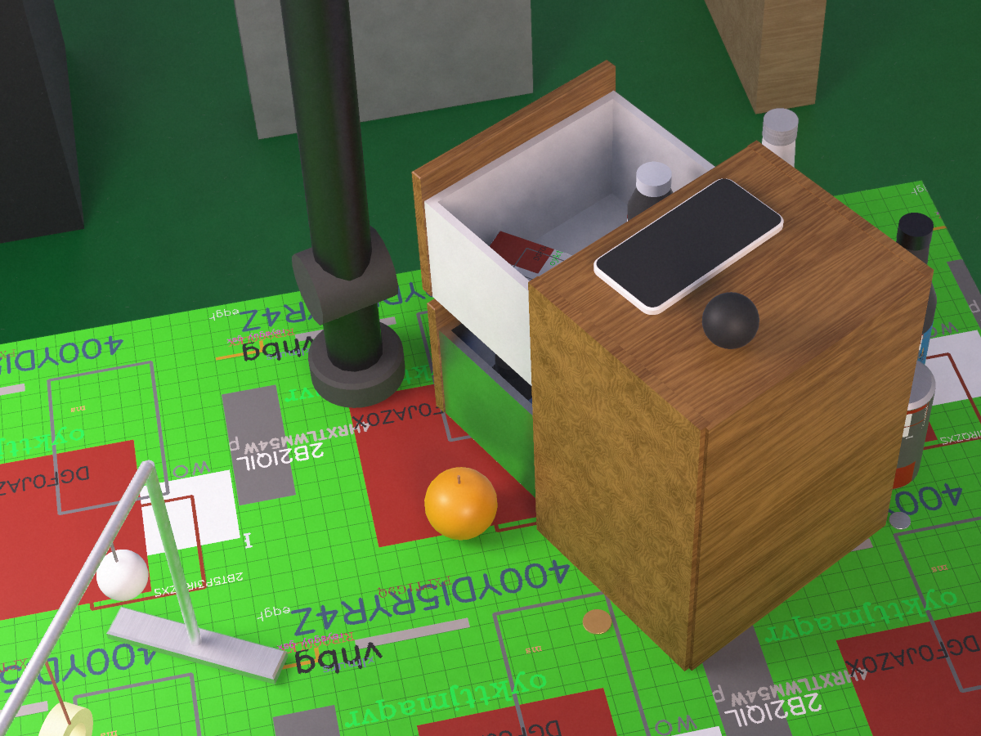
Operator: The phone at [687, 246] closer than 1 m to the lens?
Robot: no
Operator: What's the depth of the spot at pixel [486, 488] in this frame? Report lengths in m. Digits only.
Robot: 1.78
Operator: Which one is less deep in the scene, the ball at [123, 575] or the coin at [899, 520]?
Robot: ball
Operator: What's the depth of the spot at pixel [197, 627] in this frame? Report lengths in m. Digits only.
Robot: 1.71
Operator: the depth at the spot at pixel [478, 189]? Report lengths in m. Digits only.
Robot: 1.71
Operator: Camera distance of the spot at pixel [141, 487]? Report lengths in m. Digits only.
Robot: 1.53
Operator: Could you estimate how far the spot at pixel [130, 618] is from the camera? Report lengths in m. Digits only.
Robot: 1.75
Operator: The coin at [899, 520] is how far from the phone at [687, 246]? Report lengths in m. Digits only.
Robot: 0.39
